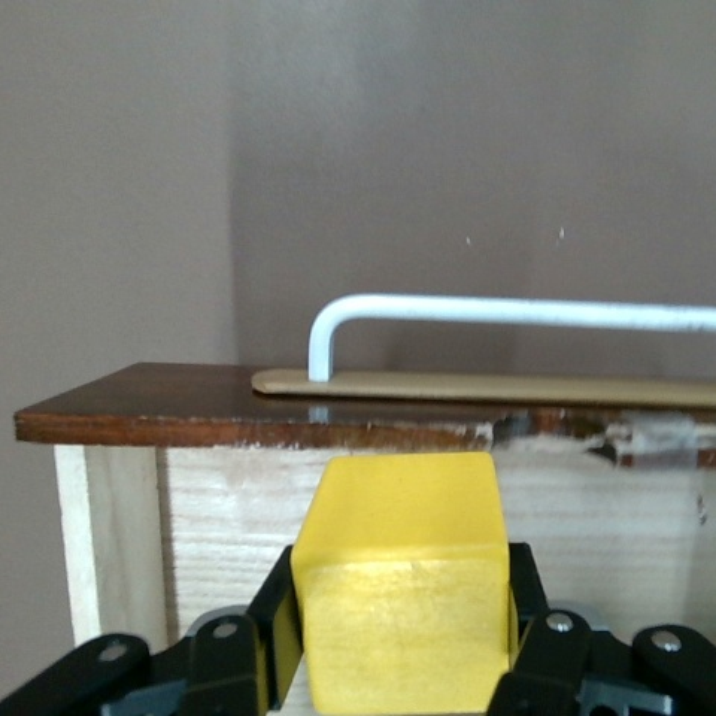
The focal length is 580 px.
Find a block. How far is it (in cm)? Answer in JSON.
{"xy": [400, 575], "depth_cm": 13.0}
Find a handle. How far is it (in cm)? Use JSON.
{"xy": [533, 313], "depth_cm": 20.3}
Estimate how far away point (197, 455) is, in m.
0.237
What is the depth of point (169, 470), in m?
0.237
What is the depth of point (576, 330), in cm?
35.2
